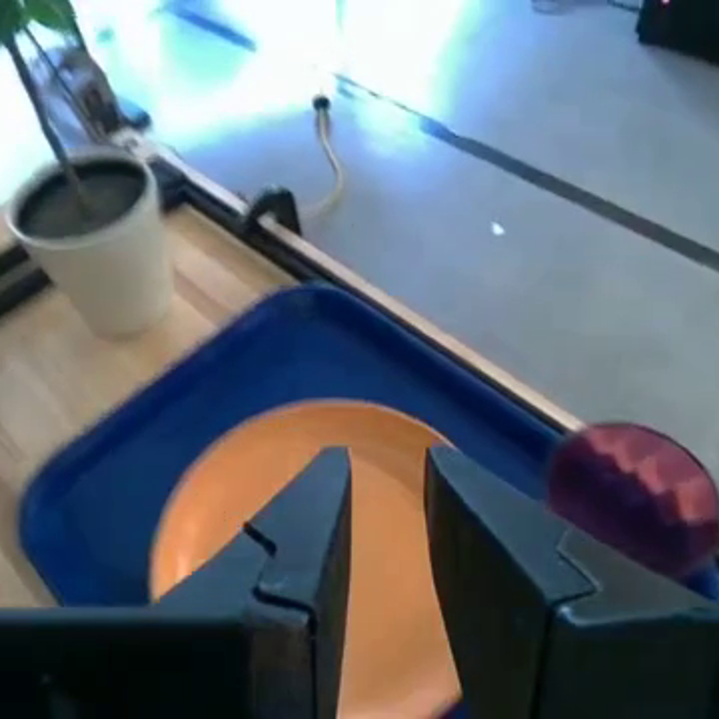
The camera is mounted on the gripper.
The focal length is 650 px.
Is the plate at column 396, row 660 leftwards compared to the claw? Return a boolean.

false

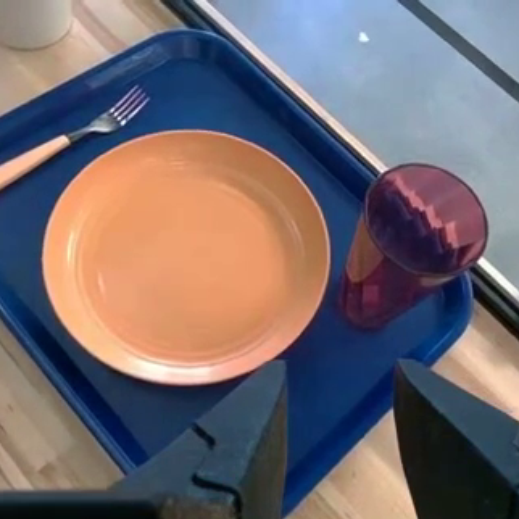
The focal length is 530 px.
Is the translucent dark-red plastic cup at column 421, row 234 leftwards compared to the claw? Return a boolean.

false

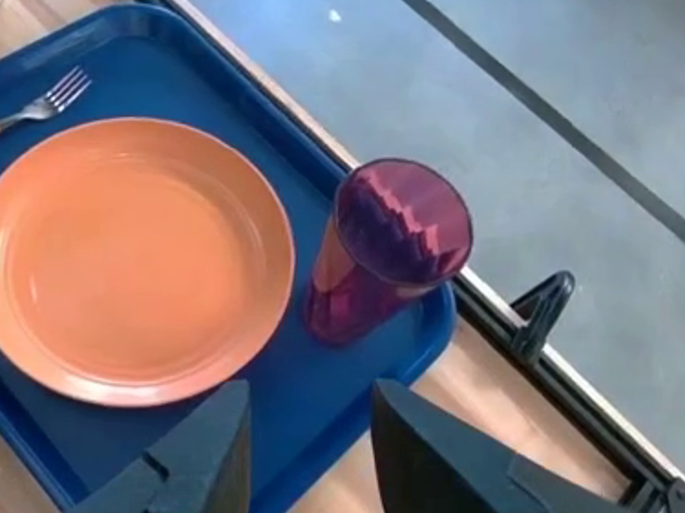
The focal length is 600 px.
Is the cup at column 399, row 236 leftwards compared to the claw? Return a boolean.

false

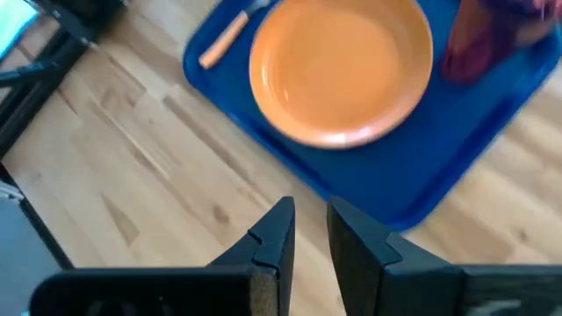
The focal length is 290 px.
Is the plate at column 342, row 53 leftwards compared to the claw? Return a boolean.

false

